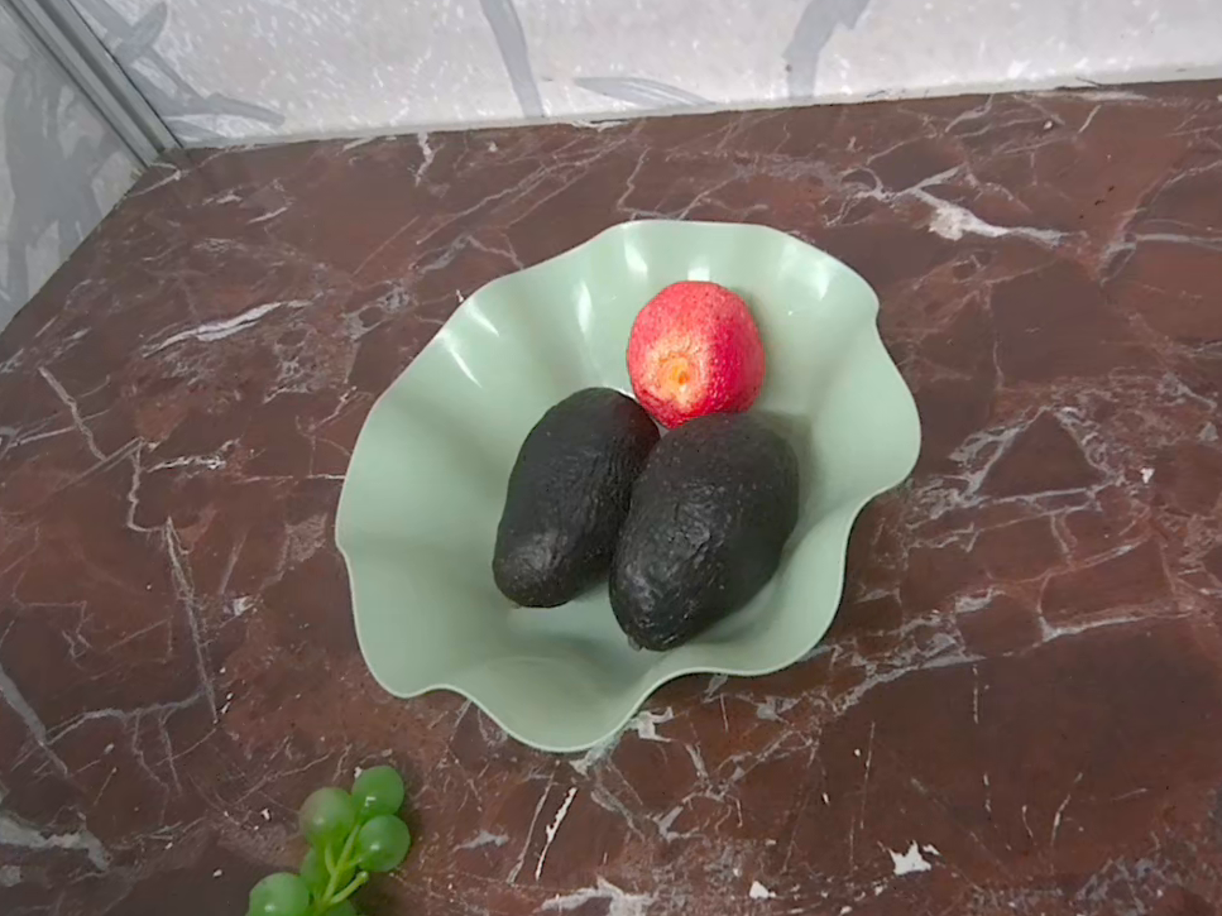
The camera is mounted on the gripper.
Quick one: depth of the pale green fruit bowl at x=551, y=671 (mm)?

320

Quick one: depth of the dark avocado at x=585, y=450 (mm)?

333

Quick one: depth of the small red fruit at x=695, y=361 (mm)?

334

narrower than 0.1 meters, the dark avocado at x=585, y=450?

yes

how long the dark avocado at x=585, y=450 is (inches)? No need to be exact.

3

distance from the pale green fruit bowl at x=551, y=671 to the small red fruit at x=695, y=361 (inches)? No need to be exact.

5

